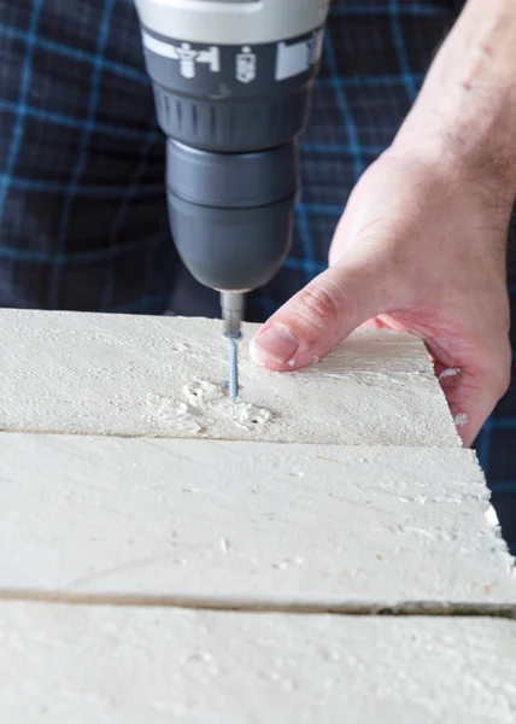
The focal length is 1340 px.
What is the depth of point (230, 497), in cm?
39.9
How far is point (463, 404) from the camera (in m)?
0.554
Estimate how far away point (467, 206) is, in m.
0.571
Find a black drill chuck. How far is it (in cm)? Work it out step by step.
Position in the image: (232, 150)
Endpoints: (232, 46), (232, 290)
Span in the image = 290 - 46 = 244 px
Real span: about 8.0 cm
Distance from the camera = focal length * real span / span in the image = 1340 * 8.0 / 244 = 43.9 cm
